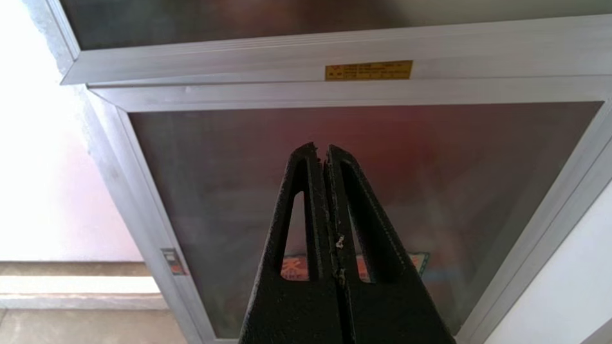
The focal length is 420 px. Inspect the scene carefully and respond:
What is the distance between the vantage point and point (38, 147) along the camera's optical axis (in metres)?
0.821

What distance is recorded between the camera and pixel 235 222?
2.088ft

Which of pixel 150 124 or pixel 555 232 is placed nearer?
pixel 150 124

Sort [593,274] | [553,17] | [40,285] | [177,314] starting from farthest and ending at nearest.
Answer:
[40,285] → [177,314] → [593,274] → [553,17]

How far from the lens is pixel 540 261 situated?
0.705 m

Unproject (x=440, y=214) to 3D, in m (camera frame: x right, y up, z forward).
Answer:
(0.196, -0.062, 0.619)

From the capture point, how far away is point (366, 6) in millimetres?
398

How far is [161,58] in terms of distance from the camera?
0.433m

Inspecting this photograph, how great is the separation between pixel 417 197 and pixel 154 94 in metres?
0.373

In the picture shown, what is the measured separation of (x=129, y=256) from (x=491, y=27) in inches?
40.65

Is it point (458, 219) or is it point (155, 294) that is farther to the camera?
point (155, 294)

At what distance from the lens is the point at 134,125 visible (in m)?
0.497

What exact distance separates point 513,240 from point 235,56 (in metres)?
0.516

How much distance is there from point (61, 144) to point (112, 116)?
0.422 meters

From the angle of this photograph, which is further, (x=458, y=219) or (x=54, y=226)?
(x=54, y=226)

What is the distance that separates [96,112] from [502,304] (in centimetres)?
78.8

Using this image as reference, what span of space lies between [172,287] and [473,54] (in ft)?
2.123

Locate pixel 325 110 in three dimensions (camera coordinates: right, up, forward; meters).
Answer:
(0.023, 0.071, 0.481)

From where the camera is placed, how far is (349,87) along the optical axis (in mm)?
455

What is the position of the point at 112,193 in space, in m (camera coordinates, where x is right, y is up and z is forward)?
(-0.279, -0.031, 0.588)

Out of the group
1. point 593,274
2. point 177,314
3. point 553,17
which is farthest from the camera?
point 177,314

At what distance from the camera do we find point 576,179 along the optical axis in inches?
21.95

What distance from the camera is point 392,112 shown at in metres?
0.483
